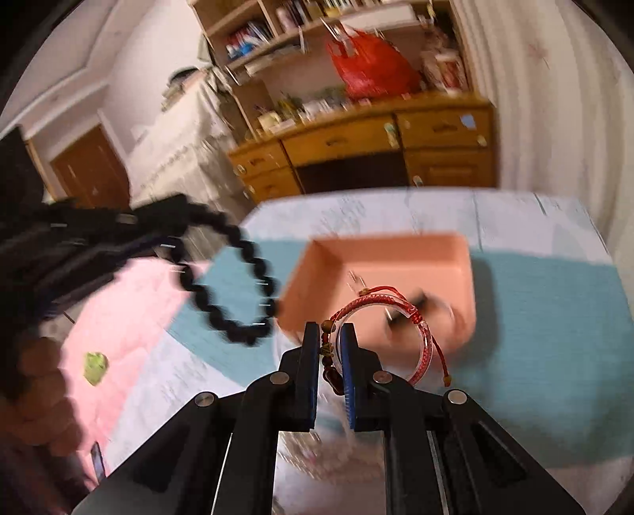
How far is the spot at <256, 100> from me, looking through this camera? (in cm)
around 130.7 centimetres

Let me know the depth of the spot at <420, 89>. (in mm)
around 875 millimetres

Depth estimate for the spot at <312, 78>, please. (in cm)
around 121.7 centimetres

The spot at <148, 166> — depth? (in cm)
around 163.2 centimetres

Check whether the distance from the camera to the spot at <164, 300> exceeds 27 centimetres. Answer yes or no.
yes

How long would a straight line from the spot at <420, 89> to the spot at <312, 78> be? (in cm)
around 74.3 centimetres

